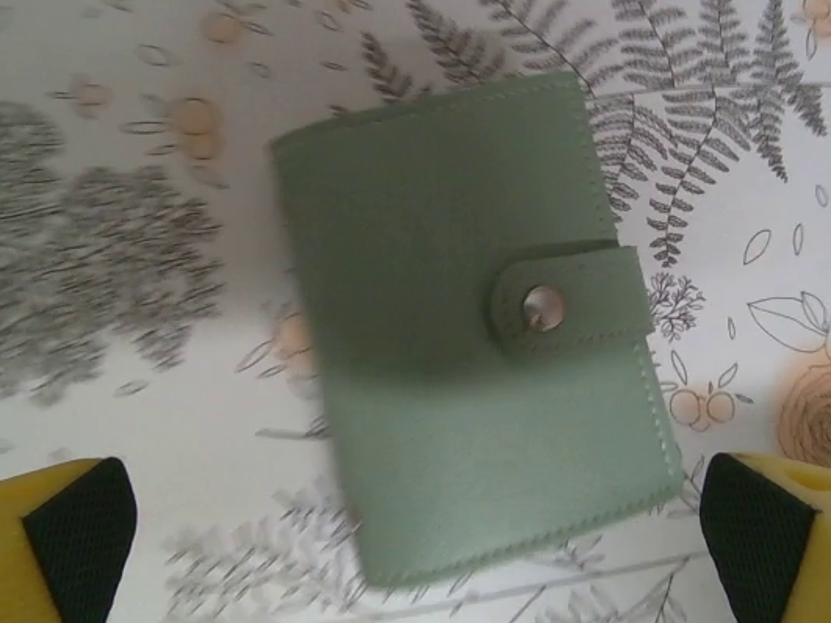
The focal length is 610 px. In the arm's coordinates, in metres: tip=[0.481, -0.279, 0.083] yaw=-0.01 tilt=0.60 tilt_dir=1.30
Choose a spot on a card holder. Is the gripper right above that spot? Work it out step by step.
Card holder: at (471, 332)
Going straight down, the gripper lands at: (380, 437)
Error right in the image ~ 0.020 m
Error up in the image ~ 0.023 m
Image right, in the arm's axes = (cos(yaw), sin(yaw)) = (cos(-0.01), sin(-0.01)) = (1.000, -0.010)
Image up, in the arm's axes = (-sin(yaw), cos(yaw)) = (0.010, 1.000)
Move = error right * image right + error up * image up = 0.020 * (1.000, -0.010) + 0.023 * (0.010, 1.000) = (0.020, 0.023) m
Target = tip + move = (0.481, -0.279) + (0.020, 0.023) = (0.501, -0.256) m
Distance to move = sqrt(0.020**2 + 0.023**2) = 0.030 m
Lined up (within 0.02 m)? 0.030 >= 0.02, so no
